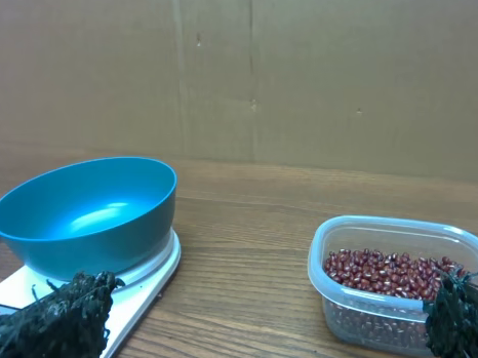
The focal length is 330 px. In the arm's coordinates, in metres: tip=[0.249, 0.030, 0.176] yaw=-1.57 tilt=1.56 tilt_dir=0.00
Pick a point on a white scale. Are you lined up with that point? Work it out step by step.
White scale: pixel (9, 296)
Spot straight below the gripper: below the image
Gap right in the image ~ -0.252 m
Gap up in the image ~ 0.161 m
Image right, in the arm's axes = (cos(yaw), sin(yaw)) = (cos(-1.57), sin(-1.57)) = (0.001, -1.000)
Image up, in the arm's axes = (-sin(yaw), cos(yaw)) = (1.000, 0.001)
Move = gap right * image right + gap up * image up = -0.252 * (0.001, -1.000) + 0.161 * (1.000, 0.001) = (0.161, 0.252) m
Goal = tip + move = (0.249, 0.030) + (0.161, 0.252) = (0.410, 0.282) m
Distance to move = sqrt(0.161**2 + 0.252**2) = 0.299 m
Lined up (within 0.02 m)? 0.299 >= 0.02, so no
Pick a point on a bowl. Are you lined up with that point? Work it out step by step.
Bowl: pixel (83, 220)
Spot straight below the gripper: below the image
Gap right in the image ~ -0.228 m
Gap up in the image ~ 0.259 m
Image right, in the arm's axes = (cos(yaw), sin(yaw)) = (cos(-1.57), sin(-1.57)) = (0.001, -1.000)
Image up, in the arm's axes = (-sin(yaw), cos(yaw)) = (1.000, 0.001)
Move = gap right * image right + gap up * image up = -0.228 * (0.001, -1.000) + 0.259 * (1.000, 0.001) = (0.259, 0.228) m
Goal = tip + move = (0.249, 0.030) + (0.259, 0.228) = (0.508, 0.258) m
Distance to move = sqrt(0.259**2 + 0.228**2) = 0.345 m
Lined up (within 0.02 m)? 0.345 >= 0.02, so no
